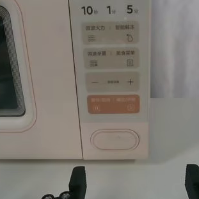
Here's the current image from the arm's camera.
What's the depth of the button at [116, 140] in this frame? Around 11.7 inches.
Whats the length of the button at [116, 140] Around 2.2 inches.
